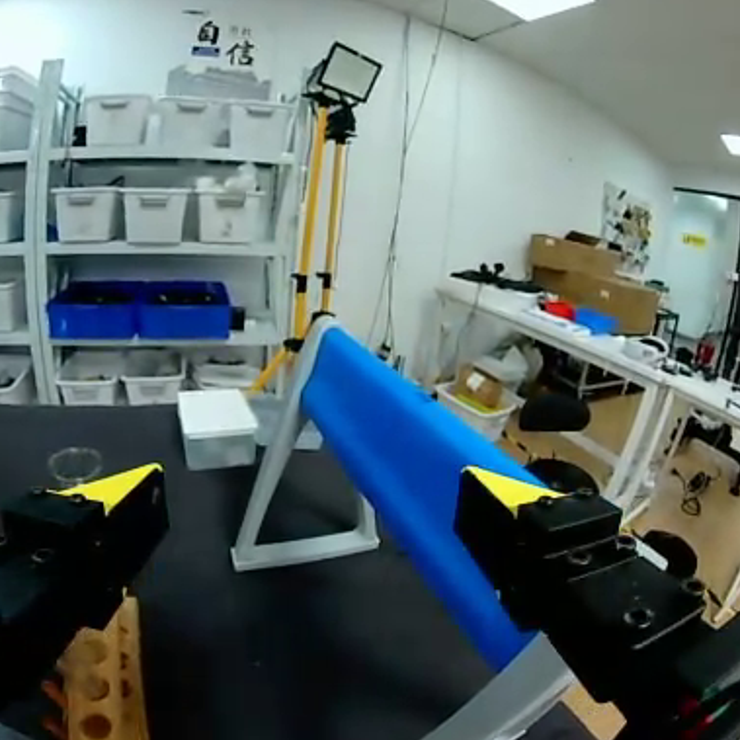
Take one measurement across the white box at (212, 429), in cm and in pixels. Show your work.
Actual size ≈ 10.8 cm
Endpoints: (180, 429), (258, 429)
Apparent size = 258 - 180 = 78 px
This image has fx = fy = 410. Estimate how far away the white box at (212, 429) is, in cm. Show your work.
Depth = focal length × actual size / apparent size = 410 × 10.8 / 78 = 56.8 cm
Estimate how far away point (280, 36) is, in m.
2.007
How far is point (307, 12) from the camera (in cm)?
200.2
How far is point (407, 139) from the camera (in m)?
2.443
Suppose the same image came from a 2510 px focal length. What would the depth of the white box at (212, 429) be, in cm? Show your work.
Depth = focal length × actual size / apparent size = 2510 × 10.8 / 78 = 347.5 cm
